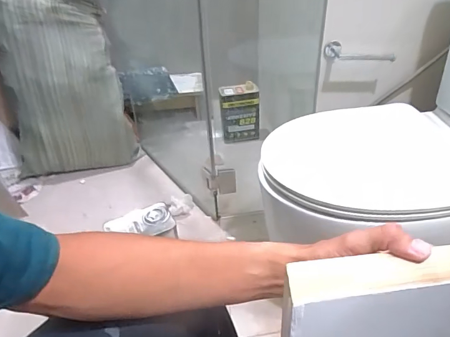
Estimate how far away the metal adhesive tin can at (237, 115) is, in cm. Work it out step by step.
Edges: (239, 84), (239, 141)
Real size ≈ 26.5 cm
Apparent size = 141 - 84 = 57 px
Focal length ≈ 350 px
Distance from the camera = focal length · real size / apparent size = 350 · 26.5 / 57 = 162.7 cm
